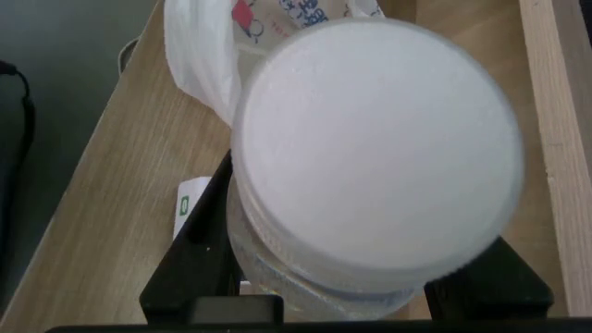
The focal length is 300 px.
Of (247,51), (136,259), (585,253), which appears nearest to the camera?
(585,253)

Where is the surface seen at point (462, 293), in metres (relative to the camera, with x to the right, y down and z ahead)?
(0.040, 0.031, 0.071)

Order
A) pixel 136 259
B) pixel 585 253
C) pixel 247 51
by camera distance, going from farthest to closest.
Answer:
pixel 247 51, pixel 136 259, pixel 585 253

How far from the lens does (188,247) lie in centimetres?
8.2

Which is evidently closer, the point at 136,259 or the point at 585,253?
the point at 585,253

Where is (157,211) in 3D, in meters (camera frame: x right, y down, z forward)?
(-0.132, 0.045, 0.291)

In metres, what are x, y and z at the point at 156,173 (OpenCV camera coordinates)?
(-0.136, 0.009, 0.297)

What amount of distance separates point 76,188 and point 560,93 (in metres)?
0.42

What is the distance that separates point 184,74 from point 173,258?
28.0 cm

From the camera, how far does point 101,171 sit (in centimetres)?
27.2

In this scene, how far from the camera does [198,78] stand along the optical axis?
1.006 ft

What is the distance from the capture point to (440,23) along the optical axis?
58.4 centimetres

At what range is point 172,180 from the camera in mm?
303

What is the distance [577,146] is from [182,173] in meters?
0.35

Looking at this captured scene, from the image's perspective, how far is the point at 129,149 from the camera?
28.7 centimetres

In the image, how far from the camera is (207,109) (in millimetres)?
341

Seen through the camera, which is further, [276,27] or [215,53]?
[276,27]

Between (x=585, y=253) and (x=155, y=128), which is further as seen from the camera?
(x=155, y=128)

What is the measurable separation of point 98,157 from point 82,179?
23 millimetres

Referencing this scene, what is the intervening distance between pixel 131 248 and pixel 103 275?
0.03m

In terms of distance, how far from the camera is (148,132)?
29.9 centimetres

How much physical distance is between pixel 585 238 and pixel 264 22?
1.364 ft

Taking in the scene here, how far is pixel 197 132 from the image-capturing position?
327mm
